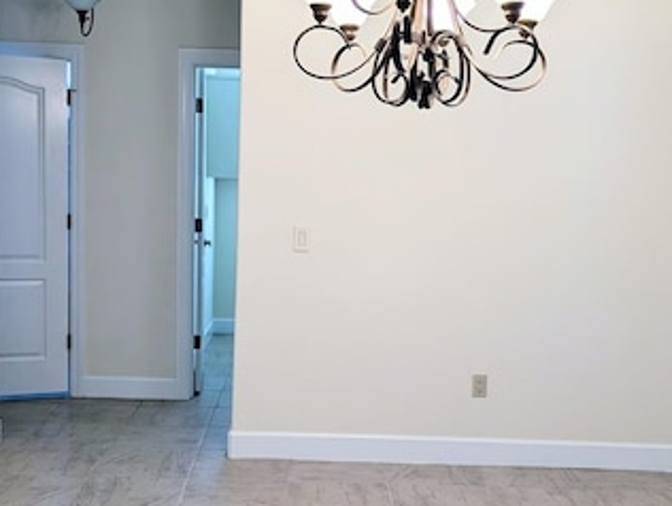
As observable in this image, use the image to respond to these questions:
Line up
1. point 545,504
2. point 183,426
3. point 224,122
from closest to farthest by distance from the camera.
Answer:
point 545,504
point 183,426
point 224,122

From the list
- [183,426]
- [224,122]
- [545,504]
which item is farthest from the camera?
[224,122]

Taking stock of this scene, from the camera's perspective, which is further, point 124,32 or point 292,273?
point 124,32

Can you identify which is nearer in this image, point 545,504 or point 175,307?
point 545,504

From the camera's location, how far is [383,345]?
160 inches

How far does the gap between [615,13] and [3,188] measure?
3.41 meters

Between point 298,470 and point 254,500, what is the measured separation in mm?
430

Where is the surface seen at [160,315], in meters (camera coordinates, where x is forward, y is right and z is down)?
(5.25, -1.09, 0.39)

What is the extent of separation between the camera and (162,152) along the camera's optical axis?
17.0 ft

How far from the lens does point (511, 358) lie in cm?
408

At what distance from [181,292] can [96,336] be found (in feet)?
2.01

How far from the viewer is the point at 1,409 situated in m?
4.85

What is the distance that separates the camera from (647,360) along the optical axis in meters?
4.10

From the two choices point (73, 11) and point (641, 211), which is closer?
point (641, 211)

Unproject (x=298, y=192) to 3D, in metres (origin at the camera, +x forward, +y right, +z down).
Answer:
(3.98, -0.18, -0.28)

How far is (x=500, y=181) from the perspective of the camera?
4.02m

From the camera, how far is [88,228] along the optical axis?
519 centimetres

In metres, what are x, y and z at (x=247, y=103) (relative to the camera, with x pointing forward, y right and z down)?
(3.92, -0.41, -0.68)

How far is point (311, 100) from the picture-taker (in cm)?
393

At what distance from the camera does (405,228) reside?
4.02 metres

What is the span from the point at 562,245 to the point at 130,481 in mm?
2250

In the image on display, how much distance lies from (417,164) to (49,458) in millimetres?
2224

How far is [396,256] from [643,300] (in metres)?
1.18
